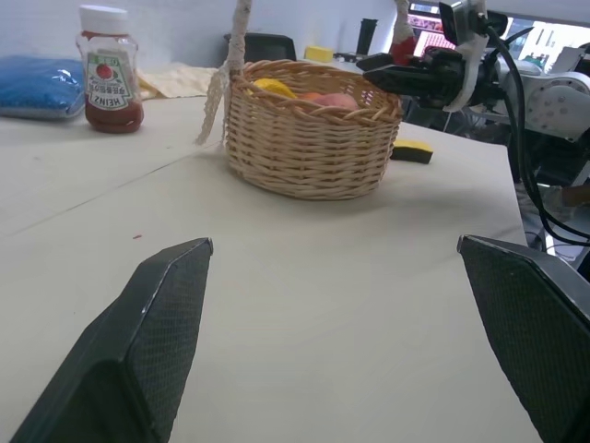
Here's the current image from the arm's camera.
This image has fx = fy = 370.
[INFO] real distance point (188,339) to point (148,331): 2 cm
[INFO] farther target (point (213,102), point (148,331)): Point (213,102)
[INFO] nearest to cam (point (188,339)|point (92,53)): Point (188,339)
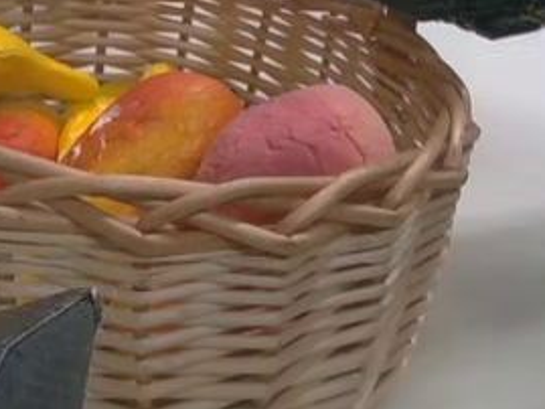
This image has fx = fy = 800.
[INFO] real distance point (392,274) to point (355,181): 4 cm
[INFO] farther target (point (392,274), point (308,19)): Point (308,19)
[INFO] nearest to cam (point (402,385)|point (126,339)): Point (126,339)
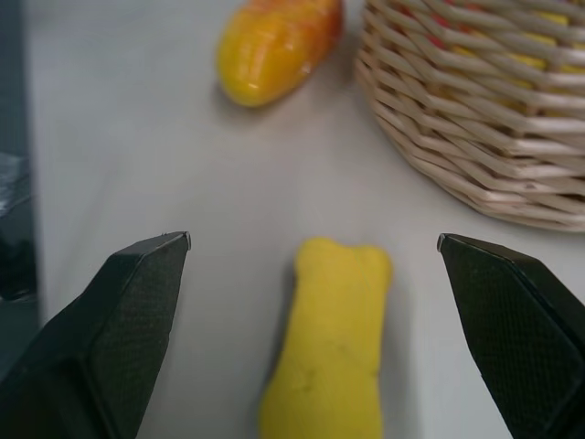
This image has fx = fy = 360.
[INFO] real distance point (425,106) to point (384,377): 11 cm
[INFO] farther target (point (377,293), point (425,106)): Point (425,106)
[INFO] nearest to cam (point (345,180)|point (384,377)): Point (384,377)
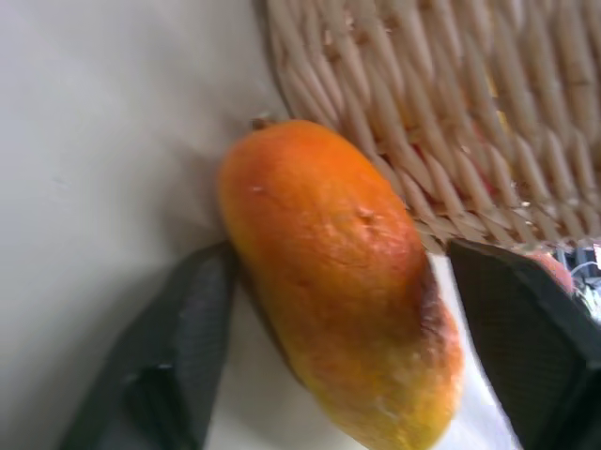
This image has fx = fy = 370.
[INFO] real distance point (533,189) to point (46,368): 14 cm
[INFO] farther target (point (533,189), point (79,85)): Point (533,189)
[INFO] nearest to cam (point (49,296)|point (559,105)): Point (49,296)
